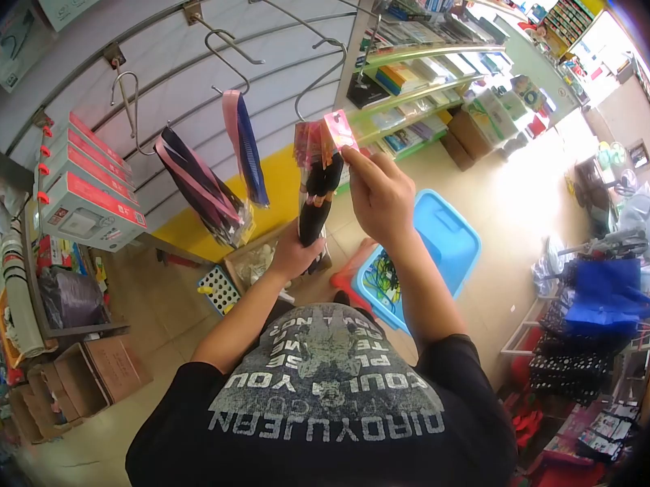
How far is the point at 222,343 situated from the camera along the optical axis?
38.2cm

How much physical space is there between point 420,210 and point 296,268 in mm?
700

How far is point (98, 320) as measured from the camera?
1.084 metres

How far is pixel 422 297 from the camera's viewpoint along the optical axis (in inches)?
12.80

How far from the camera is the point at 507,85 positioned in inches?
40.31

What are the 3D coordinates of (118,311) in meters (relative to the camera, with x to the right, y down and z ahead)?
(-1.367, 0.456, 1.181)

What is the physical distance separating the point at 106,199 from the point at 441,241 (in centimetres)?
111.5

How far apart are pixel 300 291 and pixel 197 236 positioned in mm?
760

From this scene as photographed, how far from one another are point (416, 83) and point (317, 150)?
88.7 centimetres

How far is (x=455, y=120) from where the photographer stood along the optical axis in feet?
5.032

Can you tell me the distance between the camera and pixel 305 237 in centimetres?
43.8

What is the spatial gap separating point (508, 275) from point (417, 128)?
1518 mm

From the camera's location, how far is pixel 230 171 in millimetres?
637

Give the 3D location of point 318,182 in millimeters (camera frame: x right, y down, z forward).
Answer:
(-8, -86, 343)

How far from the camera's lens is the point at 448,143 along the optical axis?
5.856 ft

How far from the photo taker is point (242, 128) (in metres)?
0.345

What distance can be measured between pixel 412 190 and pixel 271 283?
0.276 metres

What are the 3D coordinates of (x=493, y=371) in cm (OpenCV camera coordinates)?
(142.7, 105.6, 151.9)
